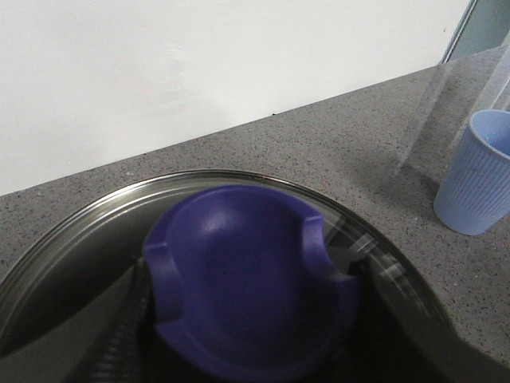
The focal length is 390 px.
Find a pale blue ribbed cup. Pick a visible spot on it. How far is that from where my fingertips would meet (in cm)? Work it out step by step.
Where the fingertips would meet: at (254, 287), depth ≈ 11.6 cm
Pale blue ribbed cup: at (472, 201), depth ≈ 36.5 cm
Forward = object depth − fingertip depth = 36.5 − 11.6 = 24.9 cm
Right of the fingertips ≈ 20.0 cm
Down from the fingertips ≈ -0.9 cm
Distance = √(forward² + right² + down²) = √(24.9² + 20.0² + (-0.9)²) = 32.0 cm
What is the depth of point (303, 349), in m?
0.097
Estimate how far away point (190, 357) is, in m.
0.090
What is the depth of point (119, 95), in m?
0.352
